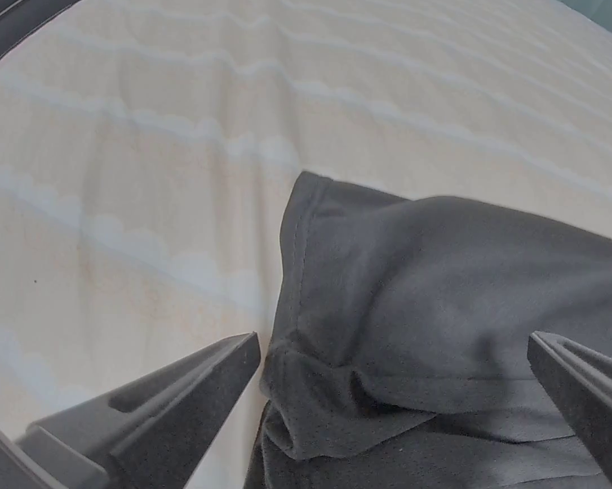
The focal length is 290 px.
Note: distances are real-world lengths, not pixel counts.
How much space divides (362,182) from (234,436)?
0.439 feet

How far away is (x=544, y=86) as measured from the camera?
22.9cm

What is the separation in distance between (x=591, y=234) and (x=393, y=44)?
244mm

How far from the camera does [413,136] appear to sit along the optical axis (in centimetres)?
17.8

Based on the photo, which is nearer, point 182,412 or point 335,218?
point 182,412

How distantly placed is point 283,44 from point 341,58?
0.170 feet

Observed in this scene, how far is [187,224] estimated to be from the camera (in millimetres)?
143

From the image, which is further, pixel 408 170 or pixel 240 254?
pixel 408 170

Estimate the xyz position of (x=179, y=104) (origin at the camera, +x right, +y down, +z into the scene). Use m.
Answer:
(-0.088, -0.088, 0.180)

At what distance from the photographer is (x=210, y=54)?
0.680ft

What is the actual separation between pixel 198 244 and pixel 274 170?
55mm

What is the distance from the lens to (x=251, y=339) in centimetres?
10.5

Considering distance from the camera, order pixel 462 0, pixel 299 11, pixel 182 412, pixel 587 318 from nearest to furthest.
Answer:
1. pixel 182 412
2. pixel 587 318
3. pixel 299 11
4. pixel 462 0

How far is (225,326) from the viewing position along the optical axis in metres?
0.12

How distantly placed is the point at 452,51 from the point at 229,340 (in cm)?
32.3

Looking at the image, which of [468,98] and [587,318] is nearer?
[587,318]

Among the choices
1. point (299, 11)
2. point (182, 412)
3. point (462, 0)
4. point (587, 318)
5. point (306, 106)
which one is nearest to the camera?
point (182, 412)

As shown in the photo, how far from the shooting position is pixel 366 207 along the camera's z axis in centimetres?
14.5

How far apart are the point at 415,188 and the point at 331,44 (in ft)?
0.54

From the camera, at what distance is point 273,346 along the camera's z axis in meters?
0.12

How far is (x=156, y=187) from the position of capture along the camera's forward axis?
0.15 m

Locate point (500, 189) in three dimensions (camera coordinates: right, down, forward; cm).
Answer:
(12.6, -3.3, 16.0)

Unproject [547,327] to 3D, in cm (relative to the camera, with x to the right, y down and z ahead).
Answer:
(11.5, 4.7, 11.2)
